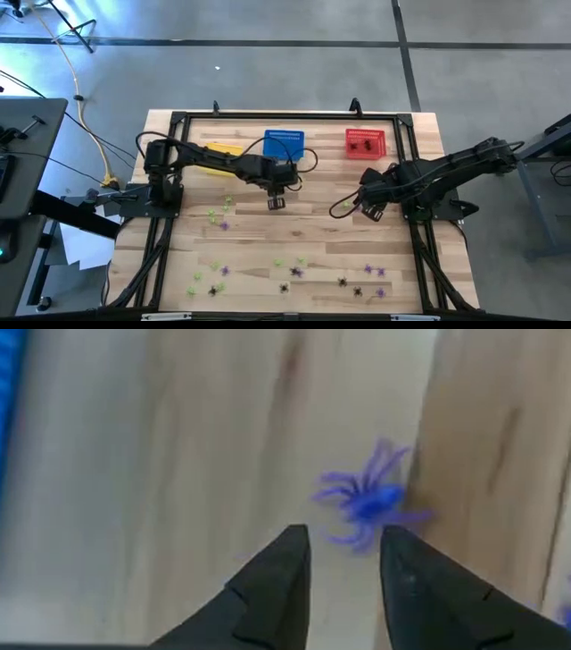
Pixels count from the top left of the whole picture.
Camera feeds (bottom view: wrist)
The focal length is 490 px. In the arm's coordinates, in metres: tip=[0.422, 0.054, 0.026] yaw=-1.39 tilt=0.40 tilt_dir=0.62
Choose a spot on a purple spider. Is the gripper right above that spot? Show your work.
Purple spider: at (370, 498)
Where the gripper would land: (361, 532)
Offset right in the image ≈ 0.002 m
Offset up in the image ≈ 0.011 m
Image right, in the arm's axes = (cos(yaw), sin(yaw)) = (cos(-1.39), sin(-1.39)) = (0.180, -0.984)
Image up, in the arm's axes = (-sin(yaw), cos(yaw)) = (0.984, 0.180)
Move = offset right × image right + offset up × image up = 0.002 × (0.180, -0.984) + 0.011 × (0.984, 0.180) = (0.011, 0.000) m
Target = tip + move = (0.422, 0.054) + (0.011, 0.000) = (0.433, 0.054) m
Length of the move = √(0.011² + 0.000²) = 0.011 m
Lined up (within 0.02 m)? 0.011 < 0.02, so yes
